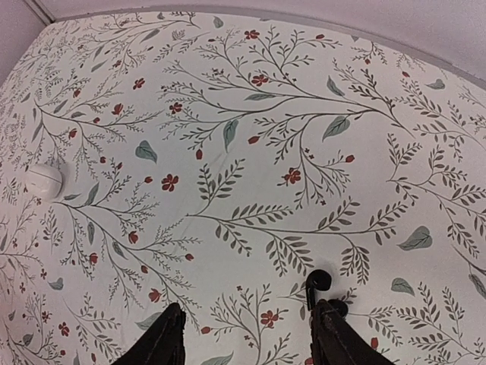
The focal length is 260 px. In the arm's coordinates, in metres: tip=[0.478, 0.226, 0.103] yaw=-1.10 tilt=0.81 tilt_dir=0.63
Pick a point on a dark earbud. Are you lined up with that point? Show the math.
Dark earbud: at (320, 280)
Where the gripper would land if it went straight down: (268, 293)
Gap right in the picture ≈ 0.038 m
Gap up in the picture ≈ 0.008 m
Picture right, in the arm's axes = (cos(yaw), sin(yaw)) = (cos(-1.10), sin(-1.10)) = (0.454, -0.891)
Picture up, in the arm's axes = (-sin(yaw), cos(yaw)) = (0.891, 0.454)
Move = gap right * picture right + gap up * picture up = 0.038 * (0.454, -0.891) + 0.008 * (0.891, 0.454) = (0.024, -0.030) m
Target = tip + move = (0.478, 0.226) + (0.024, -0.030) = (0.502, 0.196) m
Length of the move = sqrt(0.024^2 + (-0.030)^2) = 0.038 m
Lined up (within 0.02 m)? 0.038 >= 0.02, so no
